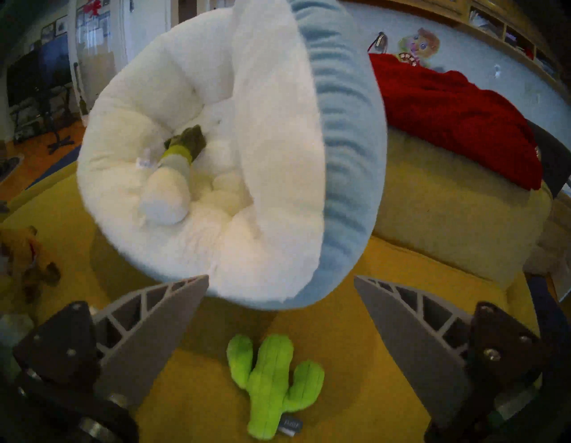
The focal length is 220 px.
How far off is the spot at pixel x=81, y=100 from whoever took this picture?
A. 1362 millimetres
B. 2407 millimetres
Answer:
B
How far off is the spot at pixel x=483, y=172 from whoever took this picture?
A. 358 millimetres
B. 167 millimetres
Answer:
A
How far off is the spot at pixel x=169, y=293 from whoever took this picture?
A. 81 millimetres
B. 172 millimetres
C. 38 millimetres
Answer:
A
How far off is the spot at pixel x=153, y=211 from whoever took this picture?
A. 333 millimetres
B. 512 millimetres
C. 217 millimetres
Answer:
C
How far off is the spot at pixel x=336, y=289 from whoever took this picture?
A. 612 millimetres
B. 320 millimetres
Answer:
B
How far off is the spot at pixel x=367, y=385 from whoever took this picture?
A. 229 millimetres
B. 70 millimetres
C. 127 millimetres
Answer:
A
